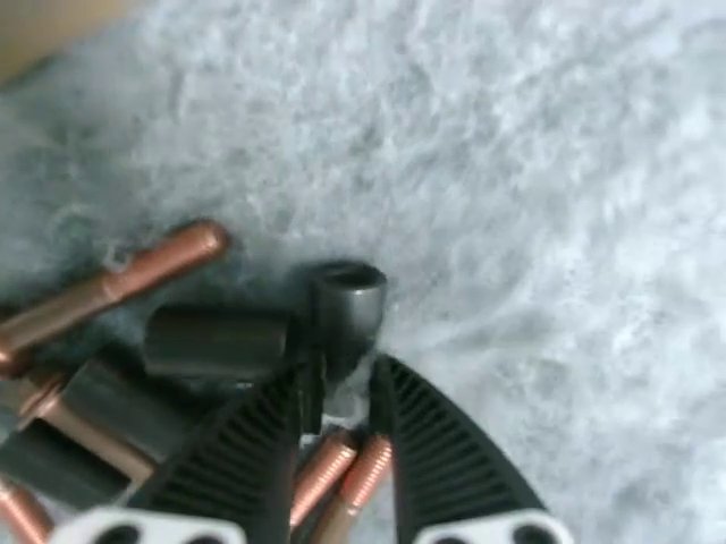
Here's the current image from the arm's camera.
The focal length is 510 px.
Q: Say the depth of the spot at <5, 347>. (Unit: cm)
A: 11.8
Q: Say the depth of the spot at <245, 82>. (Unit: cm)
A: 11.3
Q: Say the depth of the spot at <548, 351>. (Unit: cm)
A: 13.6
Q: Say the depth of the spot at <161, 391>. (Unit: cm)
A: 12.9
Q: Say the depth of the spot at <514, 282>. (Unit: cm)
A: 13.0
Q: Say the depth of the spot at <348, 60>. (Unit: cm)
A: 11.2
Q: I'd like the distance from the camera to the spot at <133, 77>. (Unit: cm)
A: 11.3
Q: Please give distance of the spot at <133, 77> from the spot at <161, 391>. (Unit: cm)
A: 7.4
